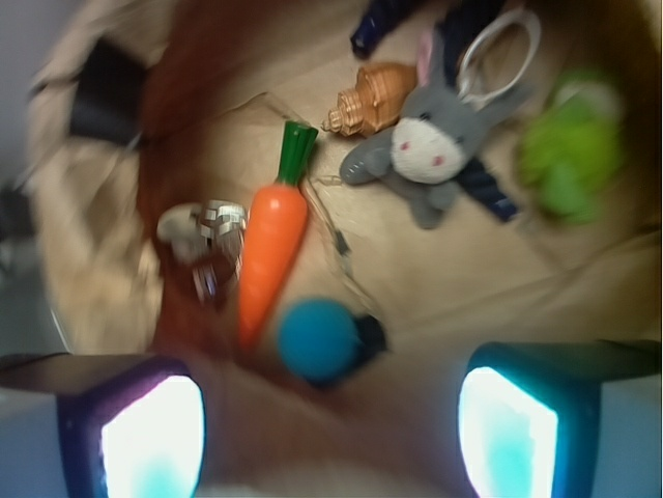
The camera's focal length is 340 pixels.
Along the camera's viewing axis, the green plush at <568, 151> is 0.134 m out.
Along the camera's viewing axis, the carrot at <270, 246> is 0.162 m out.
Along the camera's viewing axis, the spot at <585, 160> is 0.133 m out.
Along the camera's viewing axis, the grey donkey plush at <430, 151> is 0.134 m out.
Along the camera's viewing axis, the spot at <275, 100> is 0.169 m out.
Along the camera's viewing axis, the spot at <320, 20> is 0.157 m out.
